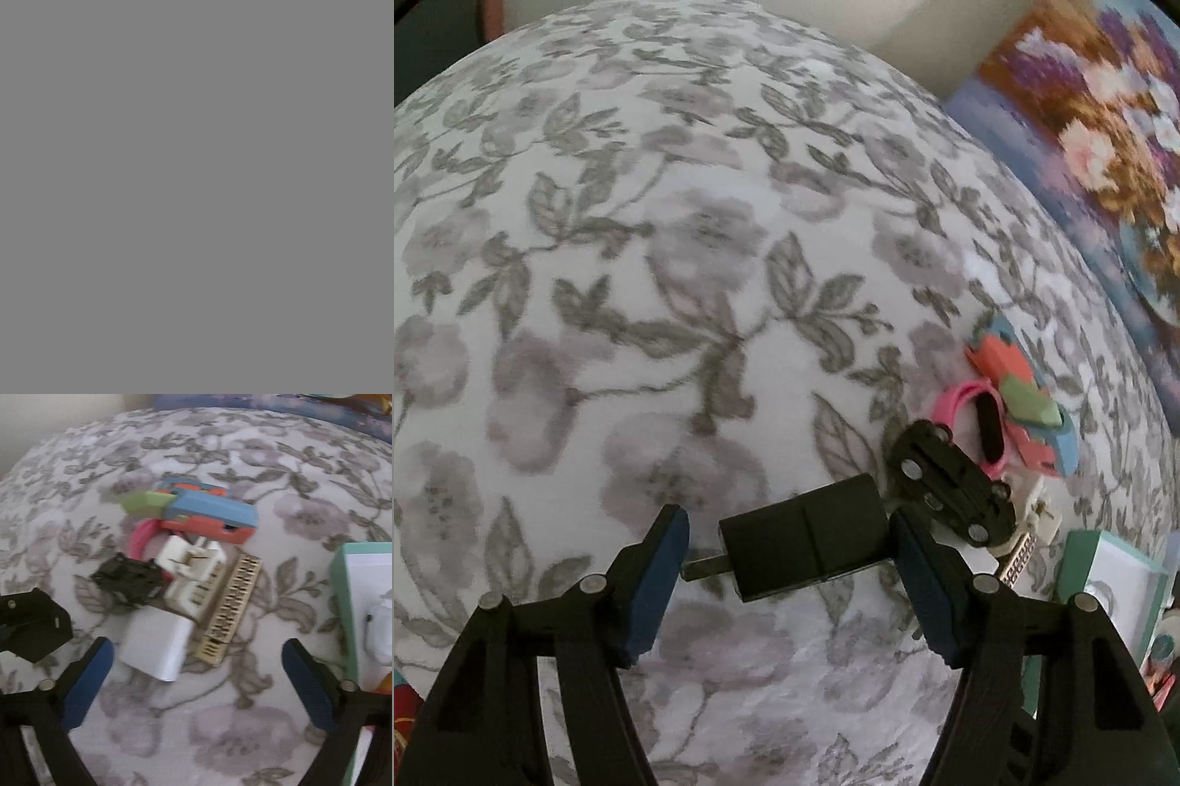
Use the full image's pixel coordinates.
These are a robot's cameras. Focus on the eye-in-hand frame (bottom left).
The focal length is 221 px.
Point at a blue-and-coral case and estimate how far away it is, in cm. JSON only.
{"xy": [209, 513], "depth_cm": 14.7}
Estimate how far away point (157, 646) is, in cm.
12.9
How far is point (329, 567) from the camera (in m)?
0.158
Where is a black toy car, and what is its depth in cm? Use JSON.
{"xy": [130, 582], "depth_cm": 14.0}
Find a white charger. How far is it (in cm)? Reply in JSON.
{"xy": [156, 646], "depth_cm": 12.9}
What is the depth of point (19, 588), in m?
0.207
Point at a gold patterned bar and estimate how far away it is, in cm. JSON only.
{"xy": [231, 607], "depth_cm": 13.9}
